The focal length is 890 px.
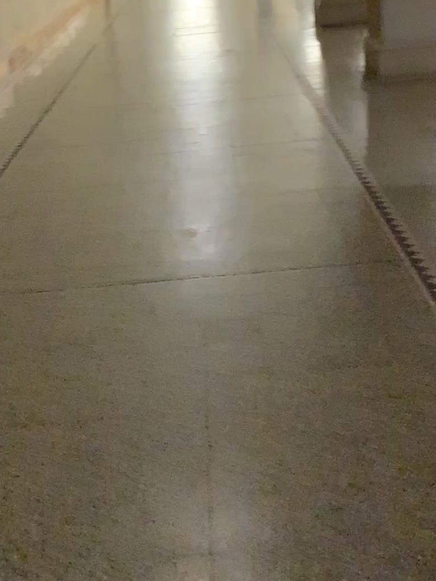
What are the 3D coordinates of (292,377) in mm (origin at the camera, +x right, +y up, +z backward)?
(230, -265, -2828)

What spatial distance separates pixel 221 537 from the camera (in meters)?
2.19

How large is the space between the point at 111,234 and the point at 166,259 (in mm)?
444

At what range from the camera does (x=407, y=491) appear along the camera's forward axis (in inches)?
89.9

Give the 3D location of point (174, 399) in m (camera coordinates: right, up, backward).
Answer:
(-0.13, -0.32, -2.76)

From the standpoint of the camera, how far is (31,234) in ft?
13.8

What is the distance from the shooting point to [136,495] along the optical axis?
235cm

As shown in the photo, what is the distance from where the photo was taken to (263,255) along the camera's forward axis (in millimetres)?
3767

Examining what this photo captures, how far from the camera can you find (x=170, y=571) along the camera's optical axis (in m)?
2.09

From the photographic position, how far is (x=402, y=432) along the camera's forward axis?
251 cm

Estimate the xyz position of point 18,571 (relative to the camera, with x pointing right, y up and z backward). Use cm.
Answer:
(-46, -64, -213)

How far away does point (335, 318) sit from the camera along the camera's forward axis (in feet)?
10.4

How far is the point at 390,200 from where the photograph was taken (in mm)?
4227
